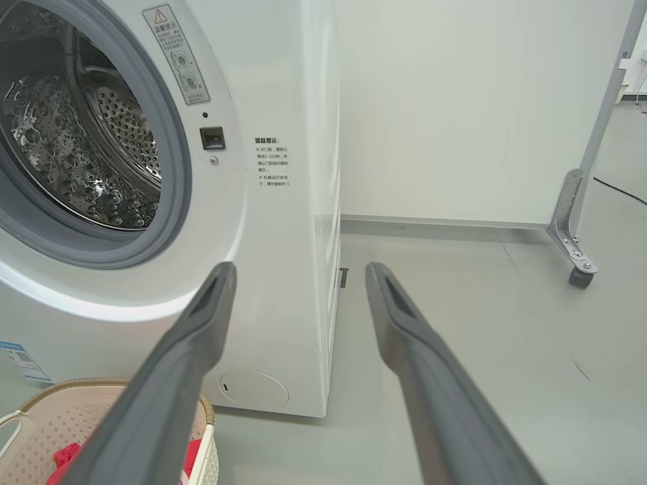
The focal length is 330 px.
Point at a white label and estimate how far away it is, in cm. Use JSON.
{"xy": [271, 152], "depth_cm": 29.4}
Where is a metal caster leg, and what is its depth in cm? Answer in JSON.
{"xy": [582, 273], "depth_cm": 73.6}
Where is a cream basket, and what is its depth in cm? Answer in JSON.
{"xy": [61, 415], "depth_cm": 48.2}
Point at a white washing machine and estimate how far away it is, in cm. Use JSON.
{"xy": [118, 135], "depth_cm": 75.2}
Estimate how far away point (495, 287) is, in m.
0.79
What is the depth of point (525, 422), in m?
0.52
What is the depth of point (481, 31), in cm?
64.6
